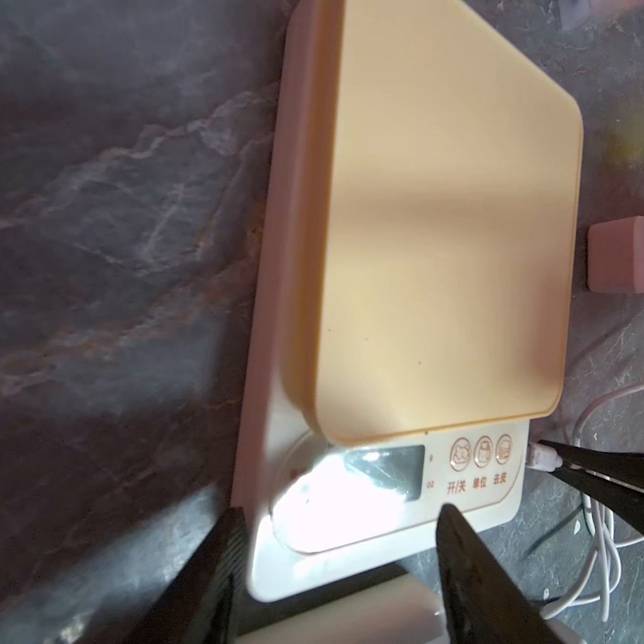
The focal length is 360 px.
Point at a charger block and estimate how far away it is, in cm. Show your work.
Location: (629, 266)
Endpoints: (634, 217), (638, 292)
Apparent span = √((638 - 634)² + (292 - 217)²) = 75 px
True span ≈ 4.3 cm
Distance from the camera = focal length · true span / apparent span = 360 · 4.3 / 75 = 20.6 cm
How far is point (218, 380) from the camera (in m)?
0.109
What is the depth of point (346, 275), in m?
0.095
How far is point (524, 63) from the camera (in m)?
0.129
